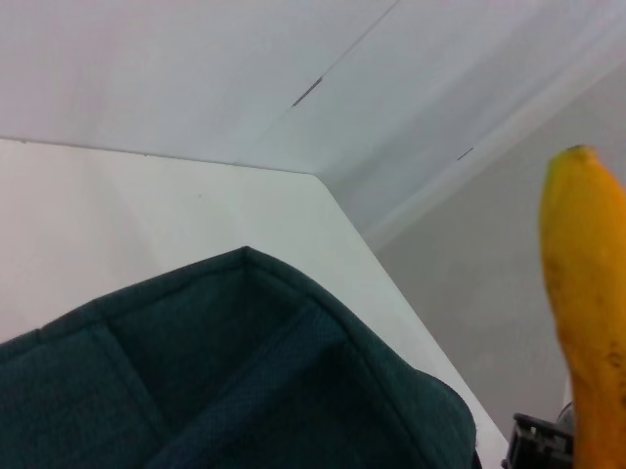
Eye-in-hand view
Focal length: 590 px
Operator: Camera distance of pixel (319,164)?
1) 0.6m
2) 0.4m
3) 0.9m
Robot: 3
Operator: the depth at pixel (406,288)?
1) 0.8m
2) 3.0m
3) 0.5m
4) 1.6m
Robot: 4
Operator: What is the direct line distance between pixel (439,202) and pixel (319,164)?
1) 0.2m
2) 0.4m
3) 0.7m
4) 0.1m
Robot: 3
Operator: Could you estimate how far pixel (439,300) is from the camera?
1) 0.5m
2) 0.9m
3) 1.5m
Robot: 3
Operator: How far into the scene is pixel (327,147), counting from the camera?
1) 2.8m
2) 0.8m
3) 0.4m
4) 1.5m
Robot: 2
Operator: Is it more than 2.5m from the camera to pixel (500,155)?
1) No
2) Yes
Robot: 1
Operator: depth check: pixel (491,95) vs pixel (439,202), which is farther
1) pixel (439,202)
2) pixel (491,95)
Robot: 1
